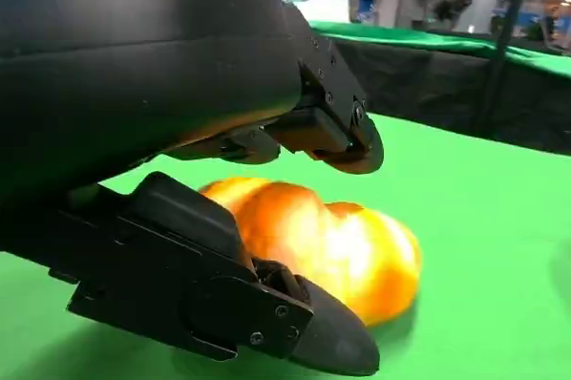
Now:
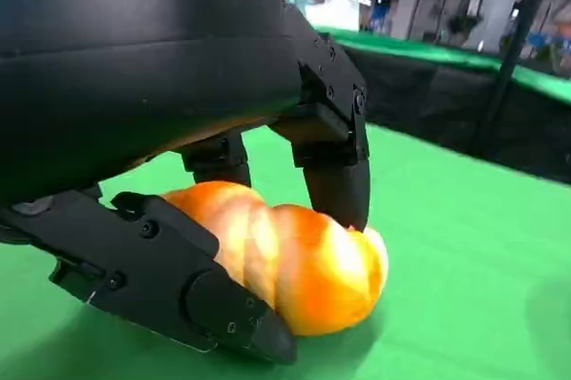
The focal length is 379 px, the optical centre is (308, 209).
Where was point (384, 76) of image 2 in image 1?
[380, 66]
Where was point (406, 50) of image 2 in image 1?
[399, 37]
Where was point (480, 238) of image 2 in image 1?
[496, 212]
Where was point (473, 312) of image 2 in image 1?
[499, 280]
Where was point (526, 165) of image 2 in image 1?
[528, 142]
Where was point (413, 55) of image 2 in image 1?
[407, 42]
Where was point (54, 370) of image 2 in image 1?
[116, 359]
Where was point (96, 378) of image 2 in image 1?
[156, 363]
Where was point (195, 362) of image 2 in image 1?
hidden
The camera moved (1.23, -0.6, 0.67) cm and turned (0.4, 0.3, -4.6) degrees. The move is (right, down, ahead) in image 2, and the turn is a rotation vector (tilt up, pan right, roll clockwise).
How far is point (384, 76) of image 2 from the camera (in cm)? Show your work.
Match in image 1: (380, 66)
Lens distortion: small
Corrected for the turn = (380, 66) rotated by (-0.4, -0.3, 4.6) degrees = (389, 75)
Disparity in x = 389 − 384 = 5 px, too small to triangulate
Estimated depth ≈ 85.4 cm
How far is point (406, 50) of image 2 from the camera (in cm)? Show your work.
Match in image 1: (399, 37)
Lens distortion: small
Corrected for the turn = (399, 37) rotated by (-0.4, -0.3, 4.6) degrees = (410, 48)
Disparity in x = 410 − 406 = 4 px, too small to triangulate
Estimated depth ≈ 86.6 cm
